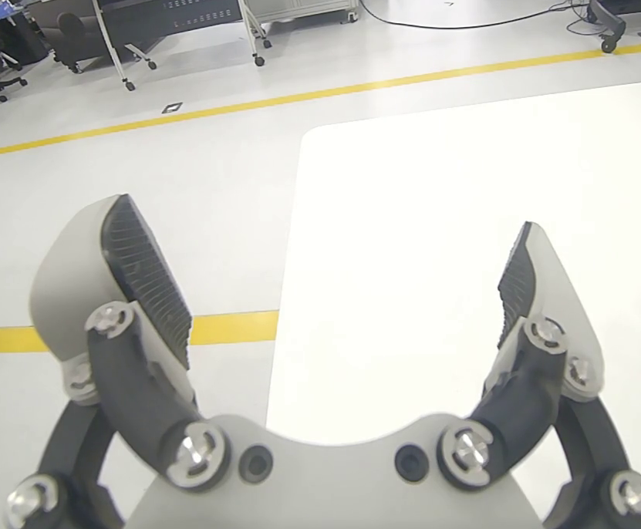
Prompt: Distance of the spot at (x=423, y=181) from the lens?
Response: 40.4 cm

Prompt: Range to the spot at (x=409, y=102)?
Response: 191.6 cm

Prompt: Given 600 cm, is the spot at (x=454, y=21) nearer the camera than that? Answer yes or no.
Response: yes

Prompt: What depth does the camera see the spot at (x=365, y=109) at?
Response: 195.7 cm

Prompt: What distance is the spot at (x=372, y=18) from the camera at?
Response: 281.9 cm

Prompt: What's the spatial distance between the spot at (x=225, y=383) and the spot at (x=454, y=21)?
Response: 284.4 cm

